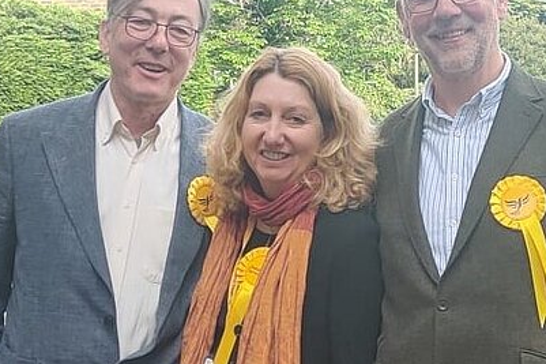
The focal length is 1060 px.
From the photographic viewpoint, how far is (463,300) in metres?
2.63

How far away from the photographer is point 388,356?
2.74 m

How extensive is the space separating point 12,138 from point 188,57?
55 cm

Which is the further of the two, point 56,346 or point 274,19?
point 274,19

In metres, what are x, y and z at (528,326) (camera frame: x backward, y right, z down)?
(-2.59, 0.63, 0.36)

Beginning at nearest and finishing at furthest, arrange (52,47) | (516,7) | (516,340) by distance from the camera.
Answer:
(516,340), (52,47), (516,7)

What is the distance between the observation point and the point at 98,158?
10.0ft

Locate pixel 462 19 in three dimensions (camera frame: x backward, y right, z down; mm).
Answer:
(-2811, 500, -428)

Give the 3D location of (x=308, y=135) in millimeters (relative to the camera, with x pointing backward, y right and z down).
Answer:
(-2912, 97, -126)

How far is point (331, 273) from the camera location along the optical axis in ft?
9.19

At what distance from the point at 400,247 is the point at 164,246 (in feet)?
2.21

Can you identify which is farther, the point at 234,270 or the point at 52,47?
the point at 52,47

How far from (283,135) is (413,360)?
70 centimetres

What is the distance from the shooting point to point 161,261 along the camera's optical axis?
9.70ft

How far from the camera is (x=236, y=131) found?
301cm

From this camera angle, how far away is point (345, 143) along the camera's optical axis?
292 cm

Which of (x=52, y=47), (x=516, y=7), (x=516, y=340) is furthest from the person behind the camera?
(x=516, y=7)

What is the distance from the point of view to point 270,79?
2946mm

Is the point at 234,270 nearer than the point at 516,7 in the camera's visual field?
Yes

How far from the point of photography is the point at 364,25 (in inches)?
831

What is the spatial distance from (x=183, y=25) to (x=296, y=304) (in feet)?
2.85

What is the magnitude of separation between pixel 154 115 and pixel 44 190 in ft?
1.24

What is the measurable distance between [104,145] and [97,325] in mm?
526
